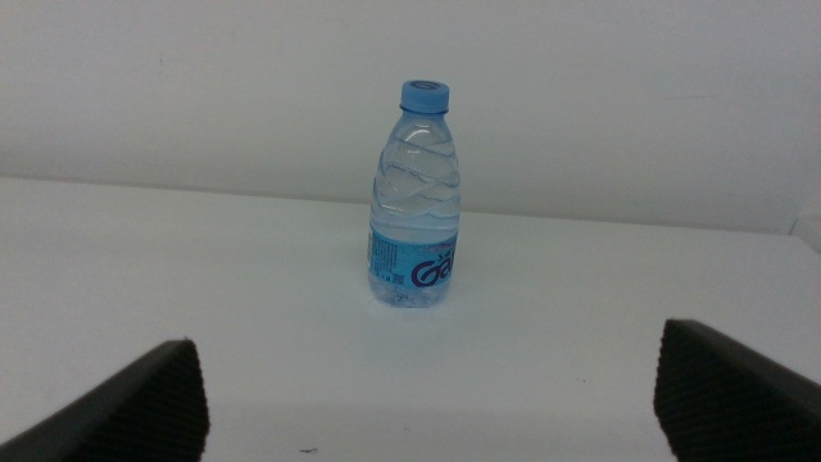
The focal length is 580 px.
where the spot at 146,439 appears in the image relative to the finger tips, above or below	below
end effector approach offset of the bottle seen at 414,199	26.9 cm
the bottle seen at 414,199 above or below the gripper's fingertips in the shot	above
